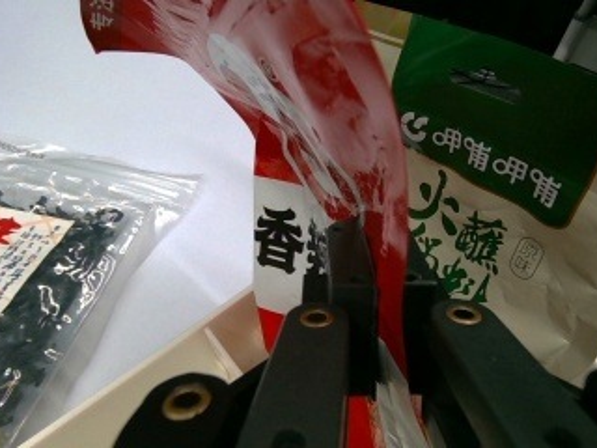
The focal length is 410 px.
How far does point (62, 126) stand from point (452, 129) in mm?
346

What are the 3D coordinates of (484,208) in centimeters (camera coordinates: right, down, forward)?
(6.6, -0.6, 13.9)

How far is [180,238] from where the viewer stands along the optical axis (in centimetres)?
28.7

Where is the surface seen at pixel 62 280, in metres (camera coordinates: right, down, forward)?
(-0.135, 0.033, 0.243)

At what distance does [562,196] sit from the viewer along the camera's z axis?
0.112 meters

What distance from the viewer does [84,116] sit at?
373 millimetres

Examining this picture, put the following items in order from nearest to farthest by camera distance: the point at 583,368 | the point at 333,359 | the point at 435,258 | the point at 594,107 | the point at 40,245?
the point at 333,359 < the point at 594,107 < the point at 583,368 < the point at 435,258 < the point at 40,245

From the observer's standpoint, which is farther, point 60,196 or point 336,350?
point 60,196

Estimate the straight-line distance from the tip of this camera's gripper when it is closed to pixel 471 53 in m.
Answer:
0.067

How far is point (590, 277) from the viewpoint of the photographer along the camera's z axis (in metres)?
0.114

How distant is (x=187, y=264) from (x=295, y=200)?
144 millimetres

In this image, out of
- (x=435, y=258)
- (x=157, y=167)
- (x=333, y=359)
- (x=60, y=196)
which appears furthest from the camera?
(x=157, y=167)

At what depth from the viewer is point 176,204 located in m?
0.305

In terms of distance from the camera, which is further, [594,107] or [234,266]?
[234,266]

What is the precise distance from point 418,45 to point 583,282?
0.302ft

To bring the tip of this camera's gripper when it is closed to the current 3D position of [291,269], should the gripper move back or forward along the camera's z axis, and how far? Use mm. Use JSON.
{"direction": "forward", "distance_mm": 53}

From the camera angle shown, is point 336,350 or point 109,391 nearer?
point 336,350

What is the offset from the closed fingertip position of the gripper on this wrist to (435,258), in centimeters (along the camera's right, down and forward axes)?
(3.9, 0.8, 5.1)

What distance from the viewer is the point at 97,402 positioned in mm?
167

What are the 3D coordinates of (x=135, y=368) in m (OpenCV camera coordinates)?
(-0.068, 0.060, 0.174)

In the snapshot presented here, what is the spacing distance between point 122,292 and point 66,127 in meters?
0.185

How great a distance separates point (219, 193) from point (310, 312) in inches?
9.98

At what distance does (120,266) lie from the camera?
26.5 centimetres

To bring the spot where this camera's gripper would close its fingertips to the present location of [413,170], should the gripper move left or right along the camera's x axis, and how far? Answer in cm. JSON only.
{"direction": "right", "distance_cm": 2.8}

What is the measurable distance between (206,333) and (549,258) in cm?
14.6

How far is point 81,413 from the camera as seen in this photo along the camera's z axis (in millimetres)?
165

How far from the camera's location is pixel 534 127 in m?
0.110
